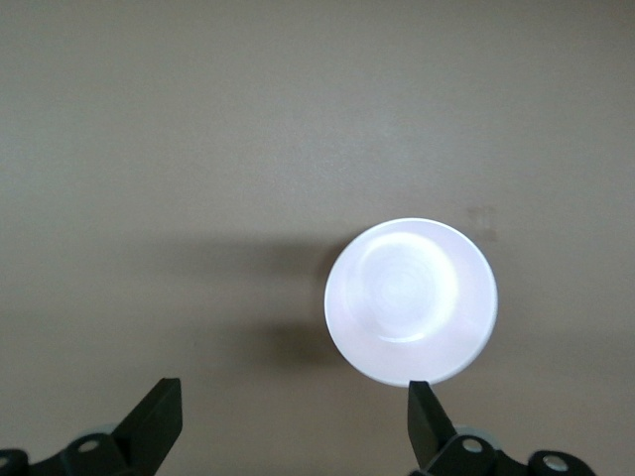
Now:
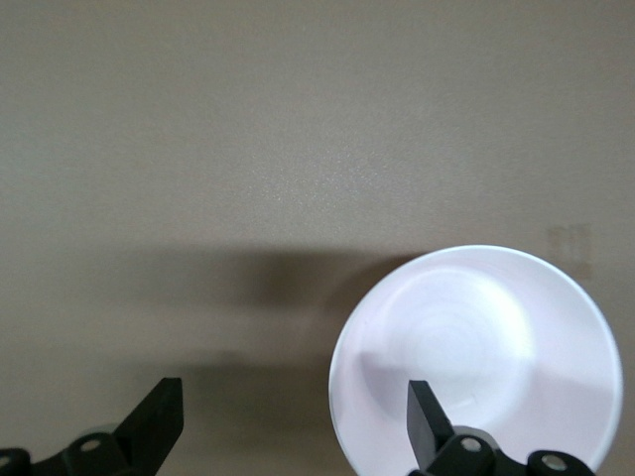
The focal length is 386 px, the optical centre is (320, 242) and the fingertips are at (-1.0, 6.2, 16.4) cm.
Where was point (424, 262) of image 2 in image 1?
[384, 228]
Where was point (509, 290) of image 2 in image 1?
[441, 248]
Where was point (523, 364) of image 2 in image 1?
[450, 296]
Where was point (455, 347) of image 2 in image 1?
[407, 286]
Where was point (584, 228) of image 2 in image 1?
[493, 208]
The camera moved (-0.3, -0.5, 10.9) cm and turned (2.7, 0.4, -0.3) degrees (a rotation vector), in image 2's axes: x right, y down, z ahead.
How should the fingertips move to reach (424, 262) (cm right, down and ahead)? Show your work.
In image 1: (384, 228)
Lens distortion: small
Without the rotation = (384, 228) rotated by (-2.7, -0.4, 0.3) degrees = (381, 247)
Disparity in x = 381 - 424 = -43 px
Pixels from centre = 381 - 320 = 61 px
Depth = (focal length * move right - pixels from centre * move ahead) / disparity = (386 * (-0.3) - 61 * 10.9) / (-43) = (-115.8 - 664.9) / (-43) = -780.7 / (-43) = 18.2 cm
Right of the camera = (x - centre x) * depth / focal length = (424 - 320) * 18.2 / 386 = 4.9 cm
Down from the camera = (y - centre y) * depth / focal length = (262 - 242) * 18.2 / 386 = 0.9 cm
From the fingertips = (right, down, depth) - fingertips = (4.9, 0.9, 18.2) - (-1.0, 6.2, 16.4) = (5.9, -5.3, 1.8) cm
If I closed now, would that point be between the fingertips? no
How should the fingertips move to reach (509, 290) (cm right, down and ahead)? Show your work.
In image 1: (441, 248)
Lens distortion: small
Without the rotation = (441, 248) rotated by (-2.7, -0.4, 0.3) degrees = (438, 267)
Disparity in x = 438 - 509 = -71 px
Pixels from centre = 438 - 320 = 118 px
Depth = (focal length * move right - pixels from centre * move ahead) / disparity = (386 * (-0.3) - 118 * 10.9) / (-71) = (-115.8 - 1286.2) / (-71) = -1402 / (-71) = 19.7 cm
Right of the camera = (x - centre x) * depth / focal length = (509 - 320) * 19.7 / 386 = 9.6 cm
Down from the camera = (y - centre y) * depth / focal length = (290 - 242) * 19.7 / 386 = 2.4 cm
From the fingertips = (right, down, depth) - fingertips = (9.6, 2.4, 19.7) - (-1.0, 6.2, 16.4) = (10.6, -3.8, 3.3) cm
If I closed now, would that point be between the fingertips? no
